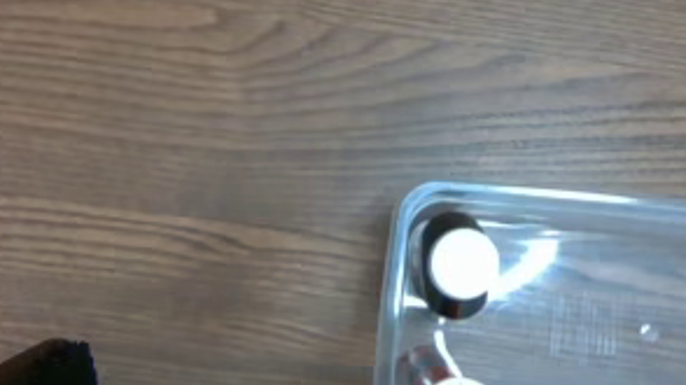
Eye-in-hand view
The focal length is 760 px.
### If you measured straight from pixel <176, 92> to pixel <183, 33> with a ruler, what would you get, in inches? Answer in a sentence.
I'd say 1.4 inches.

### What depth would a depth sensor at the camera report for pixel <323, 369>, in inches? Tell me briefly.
Roughly 17.1 inches.

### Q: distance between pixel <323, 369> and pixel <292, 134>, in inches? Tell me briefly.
Around 5.2 inches.

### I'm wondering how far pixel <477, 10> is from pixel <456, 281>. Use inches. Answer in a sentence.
I'd say 8.0 inches.

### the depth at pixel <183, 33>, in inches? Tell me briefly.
Maybe 18.0 inches.

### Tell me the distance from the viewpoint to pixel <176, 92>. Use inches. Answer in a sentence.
Its depth is about 17.8 inches.

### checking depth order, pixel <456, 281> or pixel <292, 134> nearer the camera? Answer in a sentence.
Pixel <456, 281> is closer to the camera.

